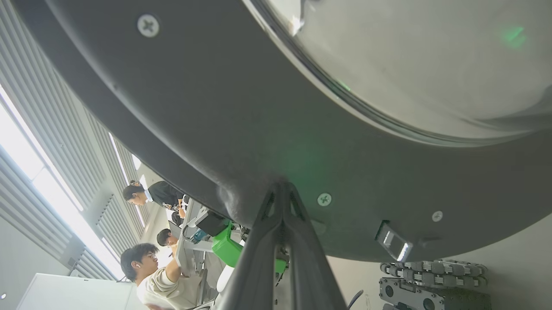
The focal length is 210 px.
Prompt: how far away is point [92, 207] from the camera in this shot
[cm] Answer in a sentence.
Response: The camera sees point [92, 207] at a depth of 265.5 centimeters.

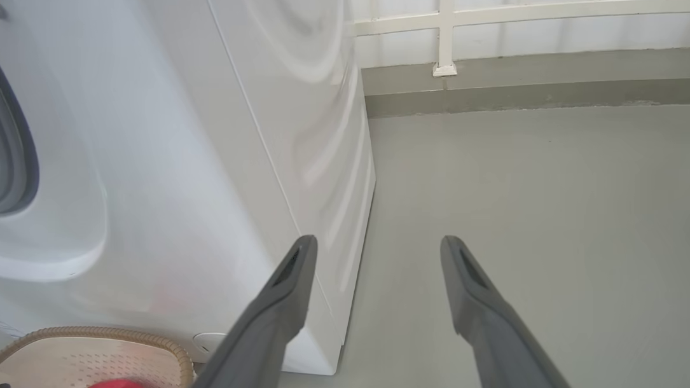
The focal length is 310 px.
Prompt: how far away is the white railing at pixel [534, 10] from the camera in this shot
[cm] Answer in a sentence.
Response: The camera sees the white railing at pixel [534, 10] at a depth of 90.2 centimeters.

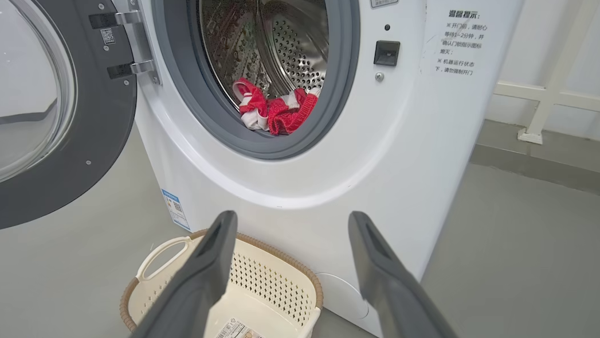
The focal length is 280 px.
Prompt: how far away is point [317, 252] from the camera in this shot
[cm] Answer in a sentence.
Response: The camera sees point [317, 252] at a depth of 45.6 centimeters.

